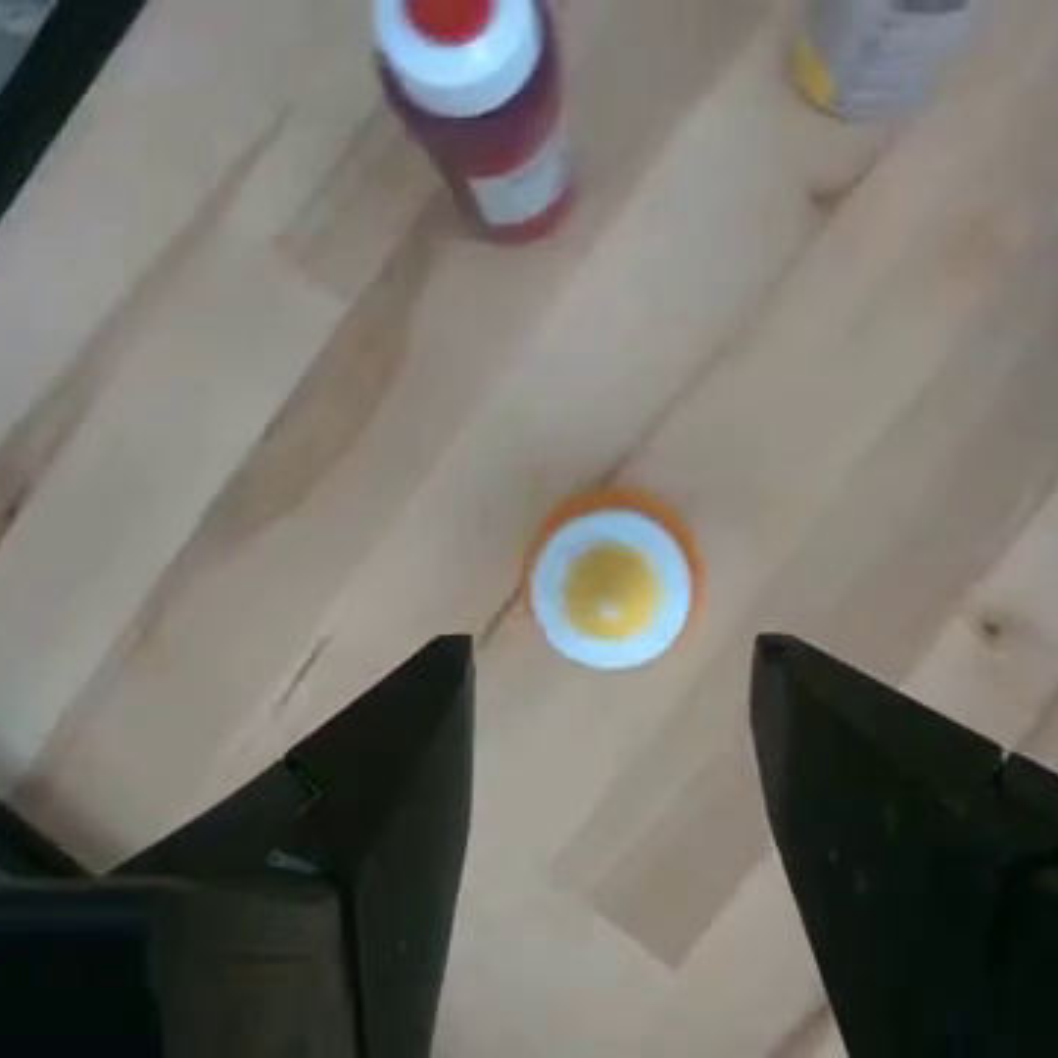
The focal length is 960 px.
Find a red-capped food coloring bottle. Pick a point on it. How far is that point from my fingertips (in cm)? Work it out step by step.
Where the fingertips would meet: pixel (631, 689), depth ≈ 10.9 cm
Red-capped food coloring bottle: pixel (465, 48), depth ≈ 15.7 cm
Forward = object depth - fingertip depth = 15.7 - 10.9 = 4.8 cm
Right of the fingertips ≈ -2.3 cm
Down from the fingertips ≈ -9.8 cm
Total distance = √(forward² + right² + down²) = √(4.8² + (-2.3)² + (-9.8)²) = 11.2 cm
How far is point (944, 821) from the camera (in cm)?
6.6
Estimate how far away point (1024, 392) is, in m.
0.244
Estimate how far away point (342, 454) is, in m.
0.261
